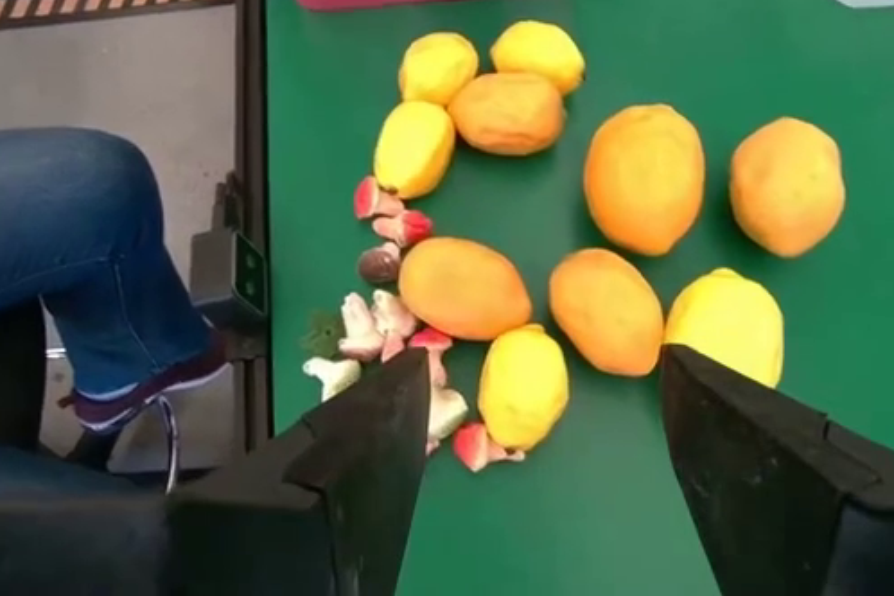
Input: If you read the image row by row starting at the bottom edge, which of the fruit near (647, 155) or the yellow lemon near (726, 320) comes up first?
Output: The yellow lemon
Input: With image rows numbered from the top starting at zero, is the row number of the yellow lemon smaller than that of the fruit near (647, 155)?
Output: No
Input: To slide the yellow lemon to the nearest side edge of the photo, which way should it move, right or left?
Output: Right
